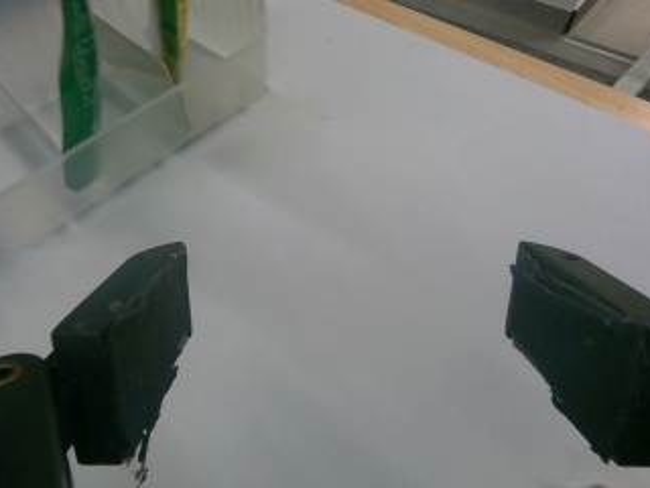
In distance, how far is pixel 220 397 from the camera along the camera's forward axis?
0.209 m

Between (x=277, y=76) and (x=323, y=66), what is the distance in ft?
0.128

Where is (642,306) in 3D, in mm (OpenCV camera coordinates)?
(49, 10, 70)

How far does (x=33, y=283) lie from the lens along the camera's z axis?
0.813 feet

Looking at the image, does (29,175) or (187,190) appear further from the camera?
(187,190)

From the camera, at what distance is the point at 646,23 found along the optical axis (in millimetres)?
1490

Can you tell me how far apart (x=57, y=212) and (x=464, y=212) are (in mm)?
243

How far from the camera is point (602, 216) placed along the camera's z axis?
264mm

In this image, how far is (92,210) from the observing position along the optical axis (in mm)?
277

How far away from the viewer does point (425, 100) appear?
0.328 metres

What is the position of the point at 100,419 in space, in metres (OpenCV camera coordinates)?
(-0.034, 0.026, 0.065)

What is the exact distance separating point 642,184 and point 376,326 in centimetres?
19.4

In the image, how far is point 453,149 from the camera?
299 millimetres

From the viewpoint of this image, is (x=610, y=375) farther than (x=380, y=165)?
No

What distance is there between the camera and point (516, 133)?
1.004 ft

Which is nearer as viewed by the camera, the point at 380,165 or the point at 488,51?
the point at 380,165
